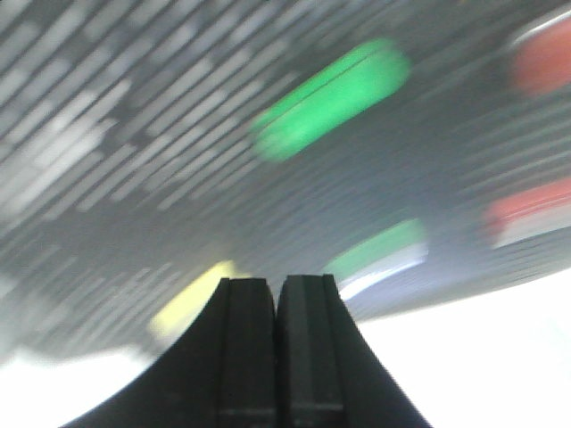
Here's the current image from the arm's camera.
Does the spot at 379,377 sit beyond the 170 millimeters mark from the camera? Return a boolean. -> False
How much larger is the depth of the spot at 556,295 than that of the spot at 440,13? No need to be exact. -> The extra depth of the spot at 556,295 over the spot at 440,13 is 244 millimeters.
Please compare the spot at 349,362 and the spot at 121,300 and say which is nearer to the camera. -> Out of the spot at 349,362 and the spot at 121,300, closest to the camera is the spot at 349,362.
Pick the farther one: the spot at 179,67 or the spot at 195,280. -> Looking at the spot at 179,67 and the spot at 195,280, the one further back is the spot at 195,280.
